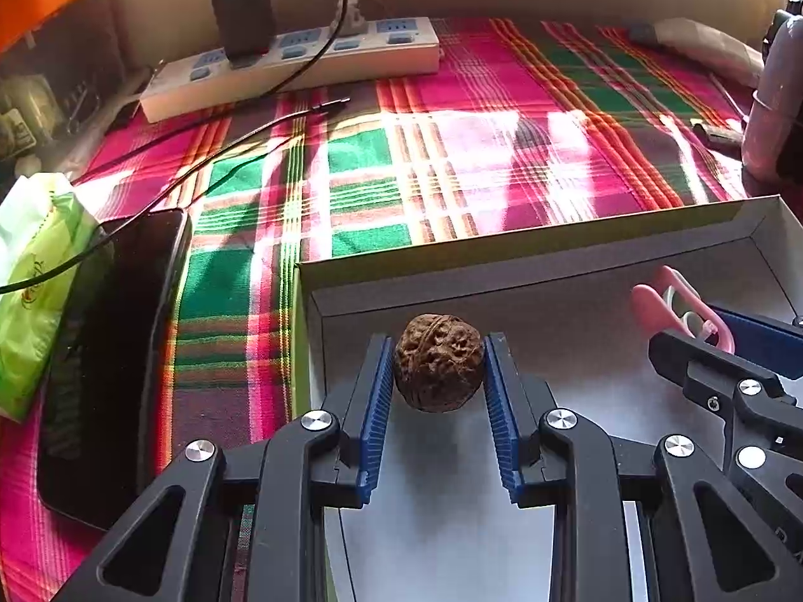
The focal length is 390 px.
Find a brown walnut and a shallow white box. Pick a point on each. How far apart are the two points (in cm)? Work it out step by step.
Brown walnut: pixel (439, 372), depth: about 10.5 cm
Shallow white box: pixel (564, 281), depth: about 16.1 cm
Offset in the image plane: about 5.8 cm
Depth offset = 16.1 - 10.5 = 5.6 cm
Distance = sqrt(offset in the image plane^2 + depth offset^2) = sqrt(5.8^2 + 5.6^2) = 8.1 cm
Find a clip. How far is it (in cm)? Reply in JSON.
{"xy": [676, 303], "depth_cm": 13.4}
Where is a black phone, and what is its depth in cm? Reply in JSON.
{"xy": [113, 354], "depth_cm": 12.4}
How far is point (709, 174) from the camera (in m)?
0.220
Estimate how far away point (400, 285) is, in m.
0.145
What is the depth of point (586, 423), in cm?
7.5
